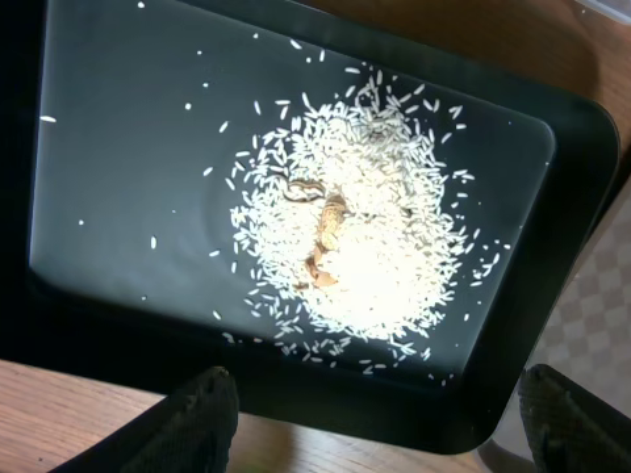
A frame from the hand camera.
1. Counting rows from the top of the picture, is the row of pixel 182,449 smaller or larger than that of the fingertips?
larger
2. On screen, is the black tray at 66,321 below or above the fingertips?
above
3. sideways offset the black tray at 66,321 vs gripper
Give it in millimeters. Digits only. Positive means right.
-166
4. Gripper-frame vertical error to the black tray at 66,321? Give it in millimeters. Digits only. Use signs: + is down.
69
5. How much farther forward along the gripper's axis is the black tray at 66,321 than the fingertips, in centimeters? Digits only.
11.4
